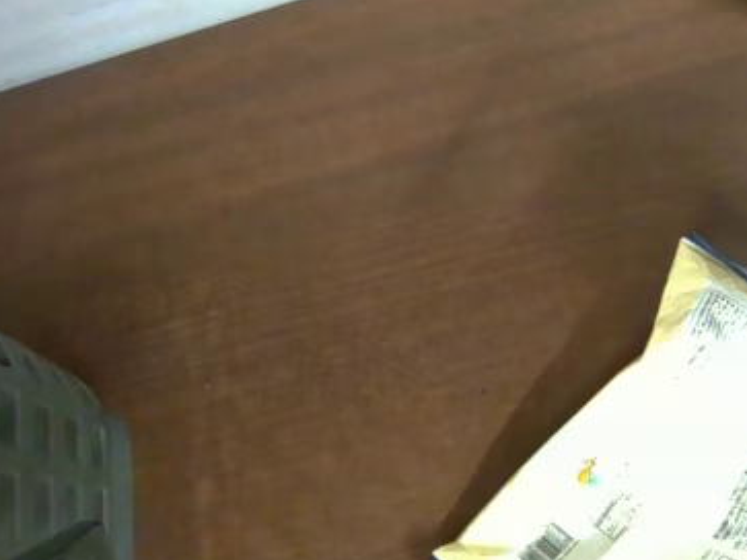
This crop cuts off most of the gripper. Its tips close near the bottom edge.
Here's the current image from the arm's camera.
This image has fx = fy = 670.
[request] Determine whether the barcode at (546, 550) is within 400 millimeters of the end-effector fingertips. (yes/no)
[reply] yes
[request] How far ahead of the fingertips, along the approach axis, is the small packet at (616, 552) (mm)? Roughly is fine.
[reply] 163
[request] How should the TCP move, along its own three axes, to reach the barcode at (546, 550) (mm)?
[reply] right by 47; down by 171; forward by 170
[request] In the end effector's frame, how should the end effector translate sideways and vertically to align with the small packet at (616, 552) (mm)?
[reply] right by 78; down by 165
